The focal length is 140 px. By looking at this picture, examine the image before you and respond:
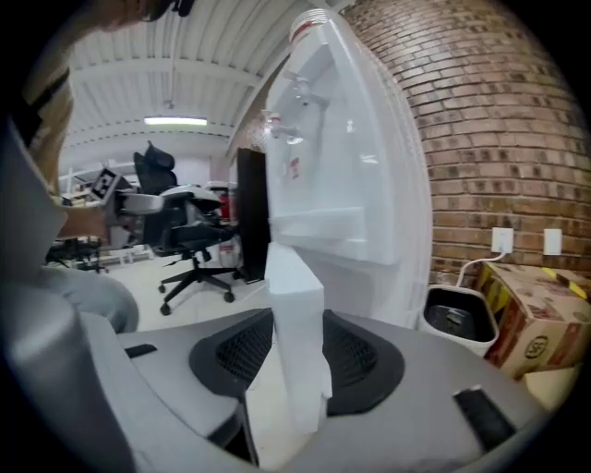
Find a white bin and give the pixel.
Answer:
[457, 320]

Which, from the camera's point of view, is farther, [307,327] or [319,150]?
[319,150]

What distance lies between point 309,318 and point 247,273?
1.019 meters

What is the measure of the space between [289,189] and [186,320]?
831 mm

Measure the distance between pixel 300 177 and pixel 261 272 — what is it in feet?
3.186

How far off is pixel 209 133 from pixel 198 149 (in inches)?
18.52

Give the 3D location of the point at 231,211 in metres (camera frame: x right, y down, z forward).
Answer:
(-0.595, -0.252, 1.171)

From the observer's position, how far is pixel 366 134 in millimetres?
119

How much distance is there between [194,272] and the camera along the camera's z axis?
0.864 metres

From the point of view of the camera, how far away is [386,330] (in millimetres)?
71

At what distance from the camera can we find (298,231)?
0.218 meters

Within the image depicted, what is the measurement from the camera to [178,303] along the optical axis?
680 millimetres

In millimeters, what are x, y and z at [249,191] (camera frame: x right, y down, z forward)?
(-361, -359, 994)

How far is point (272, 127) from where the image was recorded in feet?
0.834

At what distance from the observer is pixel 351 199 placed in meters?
0.157

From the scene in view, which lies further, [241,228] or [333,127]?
[241,228]

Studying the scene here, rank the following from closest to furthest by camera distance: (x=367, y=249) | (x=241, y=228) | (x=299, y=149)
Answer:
(x=367, y=249), (x=299, y=149), (x=241, y=228)

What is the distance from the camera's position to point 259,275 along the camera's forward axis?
108.9 cm
